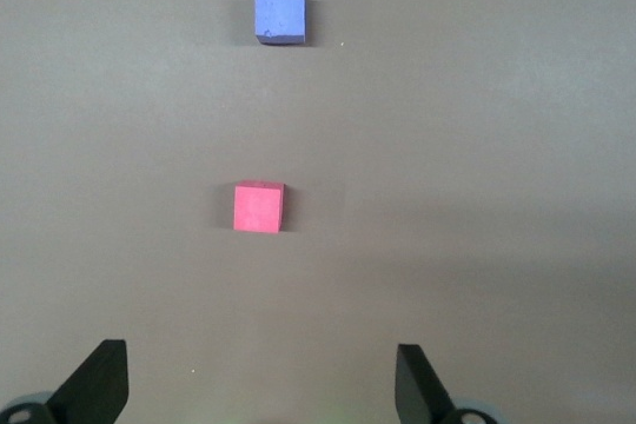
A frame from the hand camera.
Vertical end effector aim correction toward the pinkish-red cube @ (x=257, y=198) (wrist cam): up
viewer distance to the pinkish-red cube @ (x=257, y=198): 0.599m
